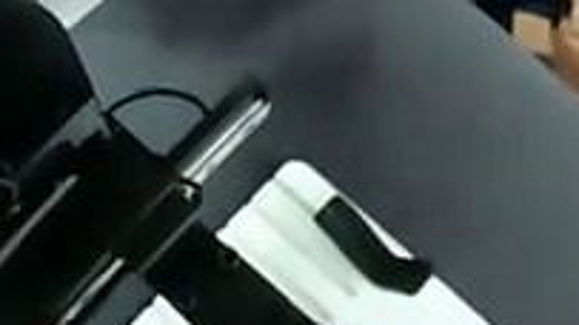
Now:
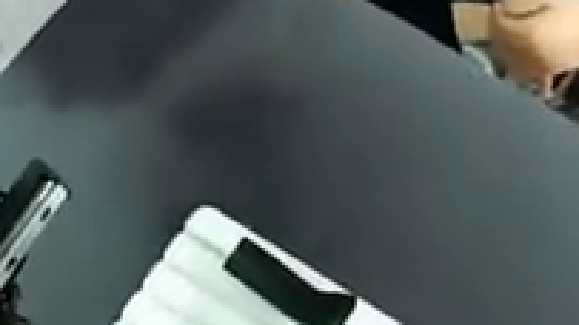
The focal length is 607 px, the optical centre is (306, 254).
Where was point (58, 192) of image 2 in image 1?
[264, 111]
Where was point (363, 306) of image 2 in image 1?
[433, 277]
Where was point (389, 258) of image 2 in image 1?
[458, 237]
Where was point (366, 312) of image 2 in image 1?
[434, 283]
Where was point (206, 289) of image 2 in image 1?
[289, 237]
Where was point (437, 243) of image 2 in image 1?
[503, 232]
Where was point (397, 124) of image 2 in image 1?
[480, 116]
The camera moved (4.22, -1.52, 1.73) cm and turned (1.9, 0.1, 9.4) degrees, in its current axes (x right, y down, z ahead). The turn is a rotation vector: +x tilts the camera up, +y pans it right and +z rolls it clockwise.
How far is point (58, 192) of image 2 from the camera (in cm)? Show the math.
In image 1: (264, 111)
Lens distortion: too large to triangulate
Estimated depth ≈ 13.8 cm
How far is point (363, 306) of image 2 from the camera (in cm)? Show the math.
In image 1: (433, 277)
Lens distortion: small
With the camera's turn undone = (433, 277) rotated by (-1.9, -0.1, -9.4) degrees = (436, 276)
Disparity in x = 436 − 363 = 73 px
Pixels from centre = 436 − 306 = 130 px
Depth = (focal length × move right − pixels from centre × move ahead) ÷ disparity = (607 × 4.22 − 130 × 1.73) ÷ 73 = (2561.54 − 224.9) ÷ 73 = 2336.64 ÷ 73 = 32.0 cm
